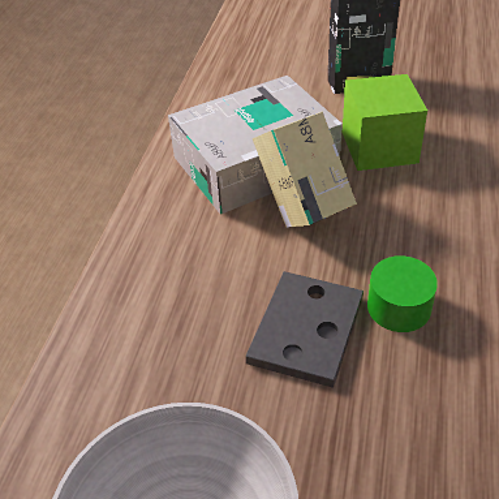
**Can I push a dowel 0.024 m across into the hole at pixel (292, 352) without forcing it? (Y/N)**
N

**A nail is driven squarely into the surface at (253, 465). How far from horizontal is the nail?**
40 deg

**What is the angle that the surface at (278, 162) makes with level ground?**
89 deg

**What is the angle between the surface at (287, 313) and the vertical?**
90 deg

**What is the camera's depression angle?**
46 deg

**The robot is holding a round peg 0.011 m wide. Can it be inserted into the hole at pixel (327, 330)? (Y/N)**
Y

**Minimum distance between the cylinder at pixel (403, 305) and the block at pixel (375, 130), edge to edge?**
0.140 m

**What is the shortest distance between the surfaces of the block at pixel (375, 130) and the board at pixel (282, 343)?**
0.149 m

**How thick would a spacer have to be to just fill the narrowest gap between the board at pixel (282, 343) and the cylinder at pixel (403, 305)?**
0.004 m

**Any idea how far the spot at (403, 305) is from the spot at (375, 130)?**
0.191 m

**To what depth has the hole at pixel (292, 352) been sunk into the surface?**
0.003 m

